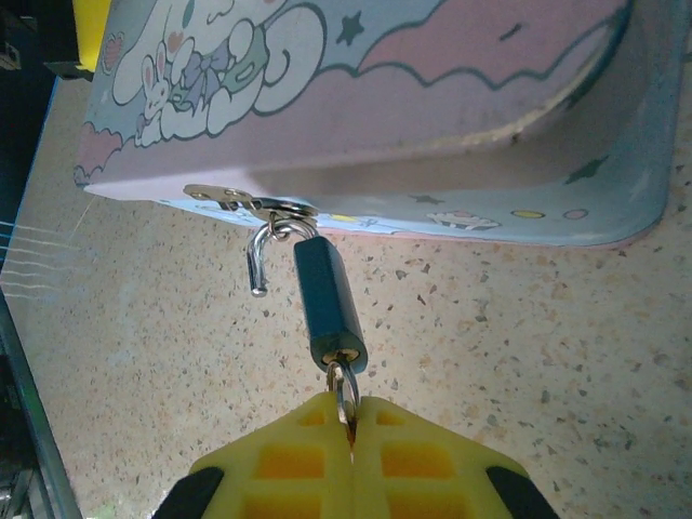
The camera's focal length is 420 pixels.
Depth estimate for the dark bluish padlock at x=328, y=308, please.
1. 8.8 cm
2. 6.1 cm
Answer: 1. 8.8 cm
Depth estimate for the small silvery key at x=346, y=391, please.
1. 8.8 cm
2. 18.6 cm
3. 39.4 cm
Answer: 1. 8.8 cm
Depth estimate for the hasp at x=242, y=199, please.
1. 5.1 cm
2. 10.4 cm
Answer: 2. 10.4 cm
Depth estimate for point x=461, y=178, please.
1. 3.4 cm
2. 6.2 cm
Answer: 2. 6.2 cm
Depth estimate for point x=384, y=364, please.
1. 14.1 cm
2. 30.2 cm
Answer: 1. 14.1 cm
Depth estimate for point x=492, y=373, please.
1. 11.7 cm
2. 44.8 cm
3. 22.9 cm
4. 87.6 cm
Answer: 1. 11.7 cm
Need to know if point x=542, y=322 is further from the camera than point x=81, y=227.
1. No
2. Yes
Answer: 1. No
